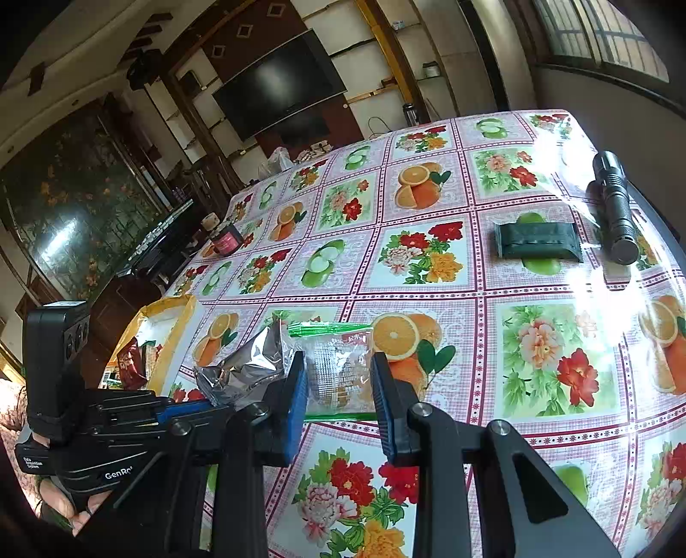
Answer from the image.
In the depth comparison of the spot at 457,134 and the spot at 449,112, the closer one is the spot at 457,134.
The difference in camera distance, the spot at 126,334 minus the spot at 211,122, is -1.851 meters.
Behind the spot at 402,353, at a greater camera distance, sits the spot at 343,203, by 0.192 meters.
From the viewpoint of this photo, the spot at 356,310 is 0.245 meters away.
